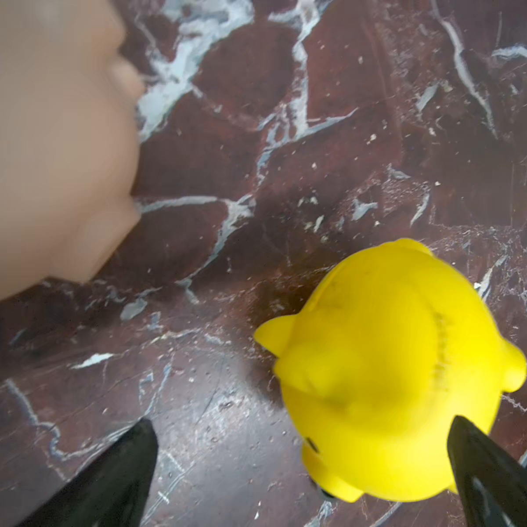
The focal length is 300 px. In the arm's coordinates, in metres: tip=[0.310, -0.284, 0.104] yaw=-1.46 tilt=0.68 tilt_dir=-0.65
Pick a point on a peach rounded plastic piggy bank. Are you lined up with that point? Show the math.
Peach rounded plastic piggy bank: pixel (10, 90)
Going straight down, the gripper lands at: (227, 355)
Gap right in the picture ≈ -0.068 m
Gap up in the picture ≈ 0.084 m
Picture right, in the arm's axes = (cos(yaw), sin(yaw)) = (cos(-1.46), sin(-1.46)) = (0.111, -0.994)
Picture up, in the arm's axes = (-sin(yaw), cos(yaw)) = (0.994, 0.111)
Move = gap right · picture right + gap up · picture up = -0.068 · (0.111, -0.994) + 0.084 · (0.994, 0.111) = (0.076, 0.077) m
Goal = tip + move = (0.310, -0.284) + (0.076, 0.077) = (0.386, -0.207) m
Distance to move = √(0.076² + 0.077²) = 0.108 m
Lined up (within 0.02 m)? 0.108 ≥ 0.02, so no
